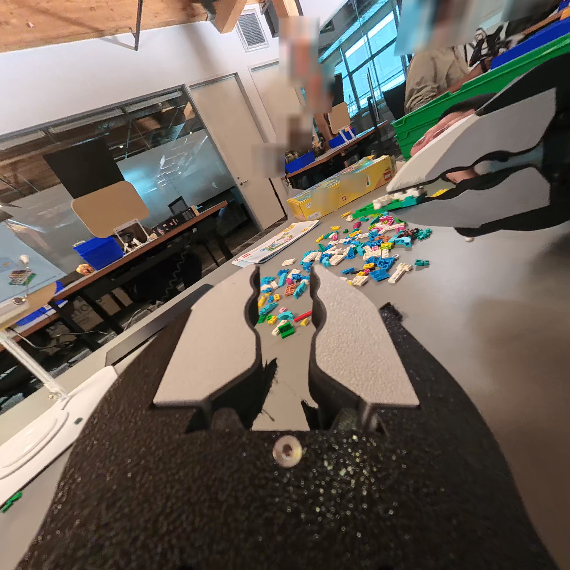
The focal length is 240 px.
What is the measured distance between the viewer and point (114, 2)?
2.902 metres

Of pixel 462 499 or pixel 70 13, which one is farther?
pixel 70 13

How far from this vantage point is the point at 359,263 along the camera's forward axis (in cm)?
34.3

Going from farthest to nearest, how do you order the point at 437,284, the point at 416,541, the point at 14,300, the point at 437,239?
the point at 14,300 > the point at 437,239 > the point at 437,284 > the point at 416,541

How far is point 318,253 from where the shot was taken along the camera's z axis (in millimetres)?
432

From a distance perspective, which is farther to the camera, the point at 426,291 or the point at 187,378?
the point at 426,291

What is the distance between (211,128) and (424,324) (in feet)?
15.173

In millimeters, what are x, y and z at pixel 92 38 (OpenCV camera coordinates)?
(-2319, -2968, 2875)

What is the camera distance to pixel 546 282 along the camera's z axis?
185mm

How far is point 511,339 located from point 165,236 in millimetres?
1699

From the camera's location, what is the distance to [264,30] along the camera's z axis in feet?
13.377

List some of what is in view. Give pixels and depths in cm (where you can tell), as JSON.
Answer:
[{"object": "instruction booklet", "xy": [277, 243], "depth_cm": 60.8}, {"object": "grey table", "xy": [478, 324], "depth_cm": 18.2}, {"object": "yellow set box", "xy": [339, 188]}]

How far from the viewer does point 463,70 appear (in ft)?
5.226

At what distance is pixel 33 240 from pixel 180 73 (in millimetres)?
3018

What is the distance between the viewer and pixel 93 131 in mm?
3080

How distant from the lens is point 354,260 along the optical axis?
1.167ft

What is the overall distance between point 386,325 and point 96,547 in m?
0.087

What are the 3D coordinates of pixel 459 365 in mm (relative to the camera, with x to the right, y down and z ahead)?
(118, 55, 162)
